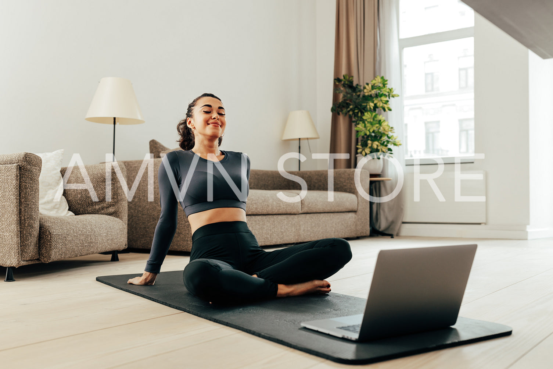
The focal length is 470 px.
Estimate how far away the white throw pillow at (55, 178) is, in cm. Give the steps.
Edges: (47, 152), (57, 215)
Physical span ≈ 36.2 cm
Span in the image = sqrt((57 - 47)^2 + (215 - 152)^2) = 64 px
Depth = focal length * physical span / span in the image = 470 * 36.2 / 64 = 265.8 cm
